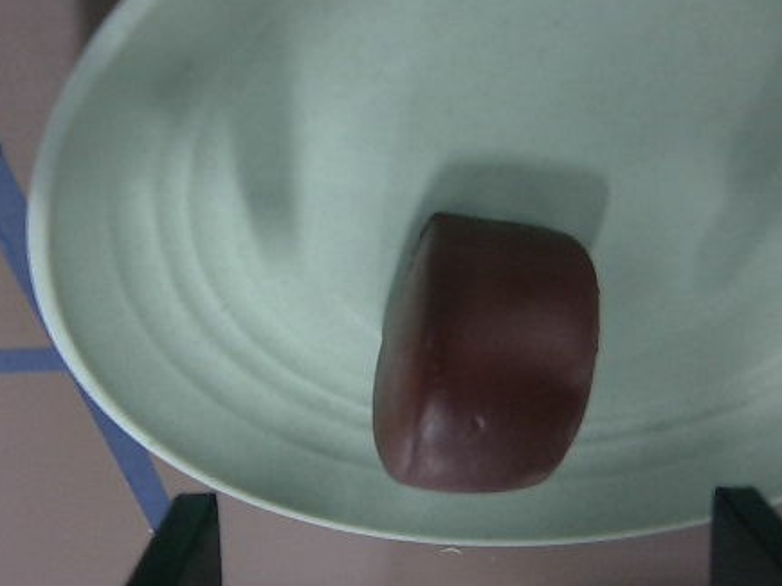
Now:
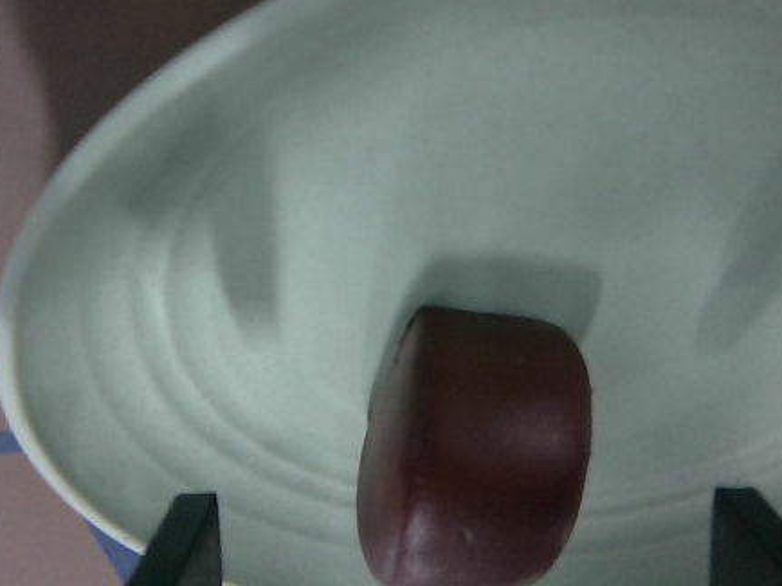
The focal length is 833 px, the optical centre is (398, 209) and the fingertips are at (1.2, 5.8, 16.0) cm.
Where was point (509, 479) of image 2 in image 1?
[520, 373]
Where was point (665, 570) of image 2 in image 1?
[671, 493]
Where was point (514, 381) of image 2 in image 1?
[525, 282]
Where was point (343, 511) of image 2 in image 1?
[358, 431]
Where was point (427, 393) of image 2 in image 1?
[441, 292]
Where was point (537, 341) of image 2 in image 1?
[548, 247]
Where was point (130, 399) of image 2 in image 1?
[155, 306]
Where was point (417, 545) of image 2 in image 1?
[431, 433]
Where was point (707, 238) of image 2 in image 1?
[710, 144]
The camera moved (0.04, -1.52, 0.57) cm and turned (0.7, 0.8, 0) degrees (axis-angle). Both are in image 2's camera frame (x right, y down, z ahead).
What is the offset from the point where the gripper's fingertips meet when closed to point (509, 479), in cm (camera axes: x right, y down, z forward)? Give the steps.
Match in image 1: (520, 373)
Lens distortion: small
Corrected for the turn = (520, 373) rotated by (-0.7, -0.8, 0) degrees = (508, 383)
Shift in y = 383 − 479 = -96 px
Pixels from centre = 383 − 209 = 174 px
Depth = (focal length × move down − pixels from centre × move ahead) / shift = (833 × (-1.52) − 174 × 0.57) / (-96) = (-1266.16 − 99.18) / (-96) = -1365.34 / (-96) = 14.2 cm
Right of the camera = (x − centre x) × depth / focal length = (509 − 398) × 14.2 / 833 = 1.9 cm
Down from the camera = (y − centre y) × depth / focal length = (479 − 209) × 14.2 / 833 = 4.6 cm
From the fingertips = (right, down, depth) − fingertips = (1.9, 4.6, 14.2) − (1.2, 5.8, 16.0) = (0.7, -1.2, -1.8) cm
Is that point where the fingertips would close? maybe
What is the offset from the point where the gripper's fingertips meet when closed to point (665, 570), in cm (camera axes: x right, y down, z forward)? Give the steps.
Match in image 1: (671, 493)
Lens distortion: small
Corrected for the turn = (671, 493) rotated by (-0.7, -0.8, 0) degrees = (659, 503)
Shift in y = 503 − 570 = -67 px
Pixels from centre = 503 − 209 = 294 px
Depth = (focal length × move down − pixels from centre × move ahead) / shift = (833 × (-1.52) − 294 × 0.57) / (-67) = (-1266.16 − 167.58) / (-67) = -1433.74 / (-67) = 21.4 cm
Right of the camera = (x − centre x) × depth / focal length = (665 − 398) × 21.4 / 833 = 6.9 cm
Down from the camera = (y − centre y) × depth / focal length = (570 − 209) × 21.4 / 833 = 9.3 cm
From the fingertips = (right, down, depth) − fingertips = (6.9, 9.3, 21.4) − (1.2, 5.8, 16.0) = (5.7, 3.5, 5.4) cm
Is that point where the fingertips would close? no
